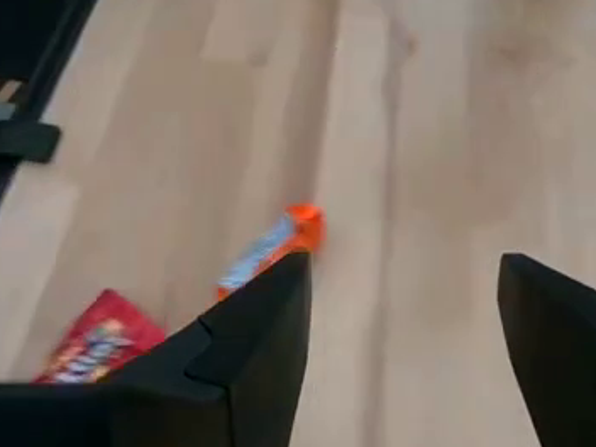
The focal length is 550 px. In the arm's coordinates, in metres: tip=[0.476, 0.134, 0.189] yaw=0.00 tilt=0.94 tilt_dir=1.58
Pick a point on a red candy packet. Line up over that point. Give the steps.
Red candy packet: pixel (114, 334)
Going straight down, the gripper lands at: (381, 424)
Offset right in the image ≈ -0.134 m
Offset up in the image ≈ 0.038 m
Image right, in the arm's axes = (cos(yaw), sin(yaw)) = (cos(0.00), sin(0.00)) = (1.000, 0.000)
Image up, in the arm's axes = (-sin(yaw), cos(yaw)) = (0.000, 1.000)
Move = offset right × image right + offset up × image up = -0.134 × (1.000, 0.000) + 0.038 × (0.000, 1.000) = (-0.134, 0.038) m
New position = tip + move = (0.476, 0.134) + (-0.134, 0.038) = (0.342, 0.172) m
Length of the move = √((-0.134)² + 0.038²) = 0.139 m
Already lined up (within 0.02 m)? 0.139 ≥ 0.02, so no
